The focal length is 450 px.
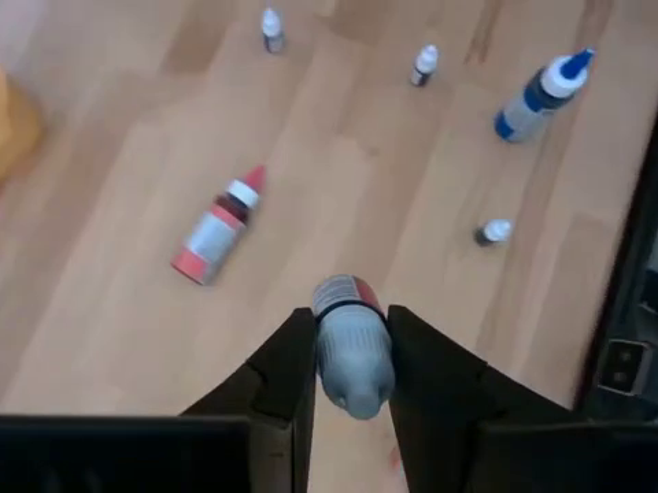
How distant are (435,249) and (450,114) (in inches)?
5.47

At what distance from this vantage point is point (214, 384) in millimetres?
389

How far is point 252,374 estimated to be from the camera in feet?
0.224

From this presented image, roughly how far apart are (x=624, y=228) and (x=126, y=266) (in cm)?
47.8

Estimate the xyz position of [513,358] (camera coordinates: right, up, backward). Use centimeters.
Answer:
(16.7, -10.2, -41.7)

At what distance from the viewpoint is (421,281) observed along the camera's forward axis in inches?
16.60

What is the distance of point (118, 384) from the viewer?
15.00 inches

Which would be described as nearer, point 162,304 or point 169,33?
point 162,304

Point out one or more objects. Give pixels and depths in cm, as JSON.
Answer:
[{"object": "small grey food coloring bottle", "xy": [346, 344], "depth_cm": 8.9}]

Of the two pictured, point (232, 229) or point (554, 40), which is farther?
point (554, 40)

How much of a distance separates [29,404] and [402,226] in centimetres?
37.6

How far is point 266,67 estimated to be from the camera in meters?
0.445

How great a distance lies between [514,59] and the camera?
0.470m

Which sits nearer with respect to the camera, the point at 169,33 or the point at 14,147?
the point at 14,147

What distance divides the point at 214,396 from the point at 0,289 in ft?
1.422

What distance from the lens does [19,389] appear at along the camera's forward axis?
0.372m

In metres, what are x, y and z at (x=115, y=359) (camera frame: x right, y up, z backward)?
(-0.193, -0.102, -0.384)

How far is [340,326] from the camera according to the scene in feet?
0.306
